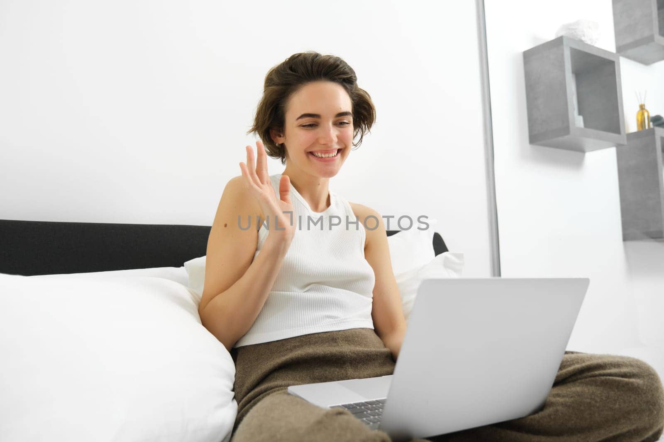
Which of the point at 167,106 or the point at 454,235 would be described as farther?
the point at 454,235

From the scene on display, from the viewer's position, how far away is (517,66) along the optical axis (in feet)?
8.09

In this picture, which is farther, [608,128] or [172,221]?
[608,128]

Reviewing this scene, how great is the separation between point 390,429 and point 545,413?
32 cm

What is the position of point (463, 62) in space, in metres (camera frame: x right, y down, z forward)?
(0.59, -0.71, 2.38)

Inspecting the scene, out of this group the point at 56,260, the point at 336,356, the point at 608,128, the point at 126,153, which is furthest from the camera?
the point at 608,128

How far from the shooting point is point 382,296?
4.59 feet

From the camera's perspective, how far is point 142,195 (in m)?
1.56

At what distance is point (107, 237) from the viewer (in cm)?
137

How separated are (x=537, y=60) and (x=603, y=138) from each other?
531 mm

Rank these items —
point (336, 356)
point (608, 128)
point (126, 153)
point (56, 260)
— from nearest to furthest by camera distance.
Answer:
1. point (336, 356)
2. point (56, 260)
3. point (126, 153)
4. point (608, 128)

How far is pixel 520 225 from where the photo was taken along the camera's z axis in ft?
7.75

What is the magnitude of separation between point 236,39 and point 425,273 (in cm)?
99

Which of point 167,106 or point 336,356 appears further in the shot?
point 167,106

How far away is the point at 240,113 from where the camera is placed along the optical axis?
176 cm

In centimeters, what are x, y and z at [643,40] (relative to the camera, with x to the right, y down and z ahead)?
(116, -67, 198)

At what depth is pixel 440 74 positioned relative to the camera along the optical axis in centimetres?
230

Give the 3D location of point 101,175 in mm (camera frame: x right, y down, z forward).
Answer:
(-644, -127, 1488)

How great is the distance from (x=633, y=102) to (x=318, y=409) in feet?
6.17

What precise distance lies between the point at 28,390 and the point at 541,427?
76 cm

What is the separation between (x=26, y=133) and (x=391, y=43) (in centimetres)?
139

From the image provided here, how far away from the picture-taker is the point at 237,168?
68.4 inches

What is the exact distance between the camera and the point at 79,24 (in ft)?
4.87
